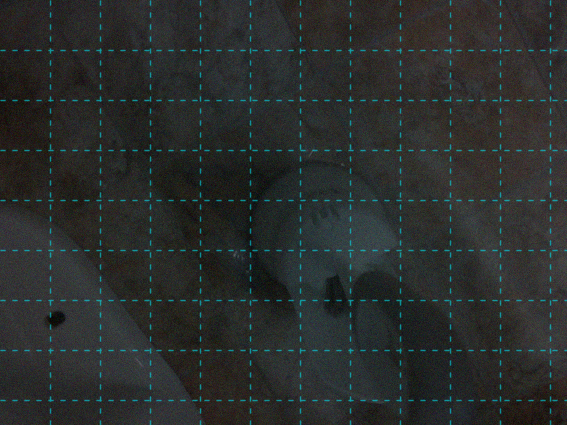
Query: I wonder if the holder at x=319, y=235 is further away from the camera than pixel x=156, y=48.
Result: No
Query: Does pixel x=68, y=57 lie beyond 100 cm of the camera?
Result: No
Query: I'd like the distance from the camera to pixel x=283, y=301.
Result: 55.1 cm
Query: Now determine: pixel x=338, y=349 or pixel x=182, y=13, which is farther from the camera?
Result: Pixel x=182, y=13
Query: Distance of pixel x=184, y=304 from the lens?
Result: 54.7 cm
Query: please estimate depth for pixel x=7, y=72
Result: 51.5 cm
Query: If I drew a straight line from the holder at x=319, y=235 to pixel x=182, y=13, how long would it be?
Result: 27.5 cm
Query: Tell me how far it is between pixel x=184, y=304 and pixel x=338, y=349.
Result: 19.1 cm
